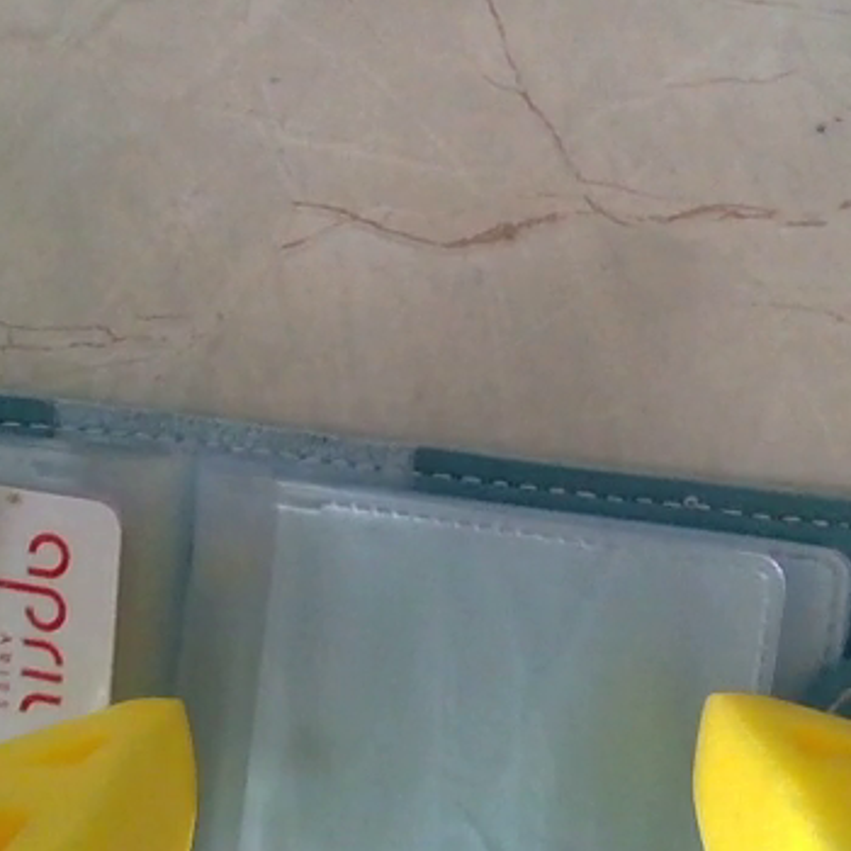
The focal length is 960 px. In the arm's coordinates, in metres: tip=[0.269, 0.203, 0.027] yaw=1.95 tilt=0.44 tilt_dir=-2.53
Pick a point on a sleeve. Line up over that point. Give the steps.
Sleeve: pixel (511, 701)
Where the gripper would land: (454, 696)
Gap right in the image ≈ 0.006 m
Gap up in the image ≈ 0.000 m
Image right, in the arm's axes = (cos(yaw), sin(yaw)) = (cos(1.95), sin(1.95)) = (-0.370, 0.929)
Image up, in the arm's axes = (-sin(yaw), cos(yaw)) = (-0.929, -0.370)
Move = gap right * image right + gap up * image up = 0.006 * (-0.370, 0.929) + 0.000 * (-0.929, -0.370) = (-0.002, 0.006) m
Target = tip + move = (0.269, 0.203) + (-0.002, 0.006) = (0.267, 0.209) m
Distance to move = sqrt((-0.002)^2 + 0.006^2) = 0.006 m
Lined up before moving (within 0.02 m)? 0.006 < 0.02, so yes
